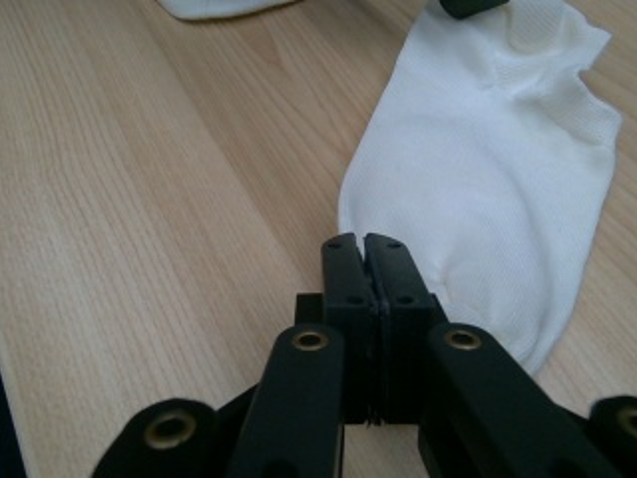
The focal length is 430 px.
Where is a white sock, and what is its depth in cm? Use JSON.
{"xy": [476, 180], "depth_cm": 13.1}
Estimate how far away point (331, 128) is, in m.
0.162
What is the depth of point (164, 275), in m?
0.129
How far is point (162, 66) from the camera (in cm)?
17.2
